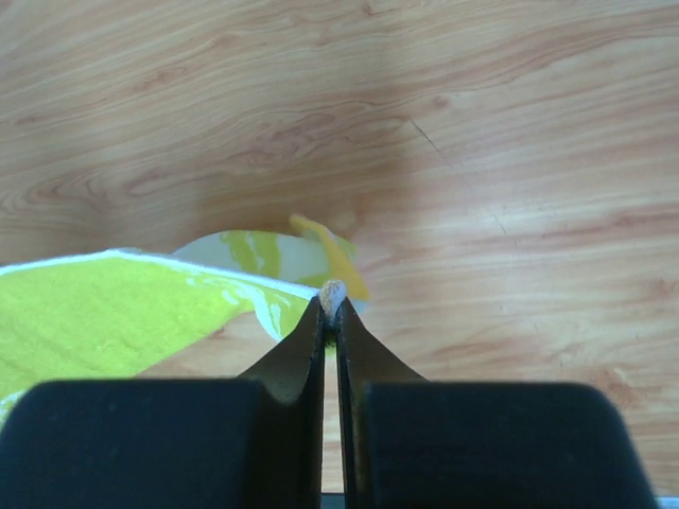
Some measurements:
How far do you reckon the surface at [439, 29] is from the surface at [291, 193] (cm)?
The distance is about 16.4 cm.
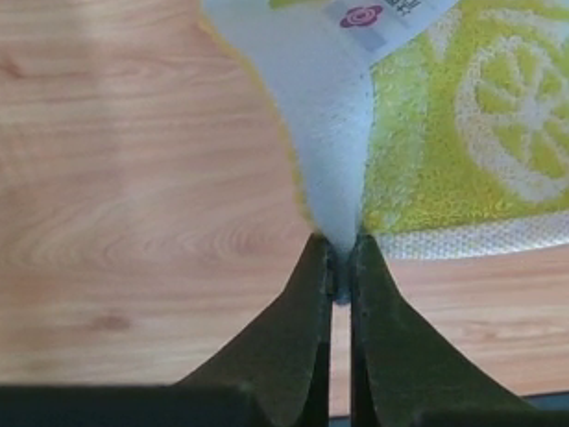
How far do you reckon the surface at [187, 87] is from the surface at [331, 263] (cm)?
The distance is about 12.1 cm.
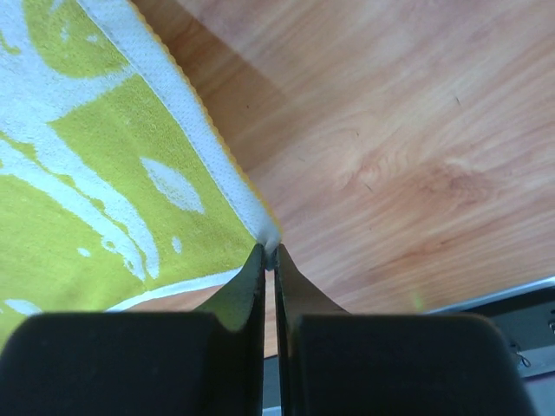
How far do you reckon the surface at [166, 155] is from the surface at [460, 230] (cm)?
The distance is about 17.3 cm.
